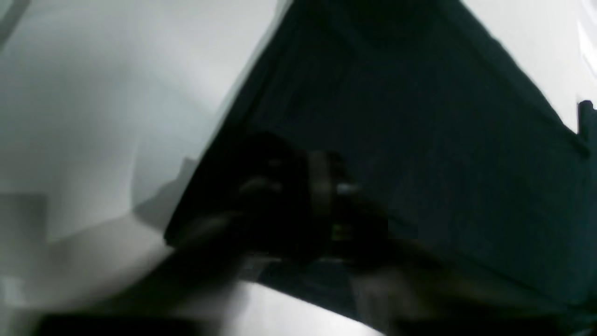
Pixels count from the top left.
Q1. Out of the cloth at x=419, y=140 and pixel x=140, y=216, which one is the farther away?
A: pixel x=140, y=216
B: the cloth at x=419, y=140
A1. B: the cloth at x=419, y=140

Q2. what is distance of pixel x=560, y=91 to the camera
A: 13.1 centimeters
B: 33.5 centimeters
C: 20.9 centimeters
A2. B: 33.5 centimeters

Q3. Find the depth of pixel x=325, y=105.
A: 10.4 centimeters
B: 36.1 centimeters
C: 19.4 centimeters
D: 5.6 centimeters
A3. C: 19.4 centimeters

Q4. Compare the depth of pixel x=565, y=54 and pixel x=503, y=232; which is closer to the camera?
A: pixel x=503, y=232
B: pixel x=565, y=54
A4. A: pixel x=503, y=232

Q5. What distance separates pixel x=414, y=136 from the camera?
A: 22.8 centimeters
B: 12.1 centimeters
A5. A: 22.8 centimeters

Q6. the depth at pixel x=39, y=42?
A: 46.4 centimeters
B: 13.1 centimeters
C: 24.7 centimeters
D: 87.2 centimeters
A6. B: 13.1 centimeters

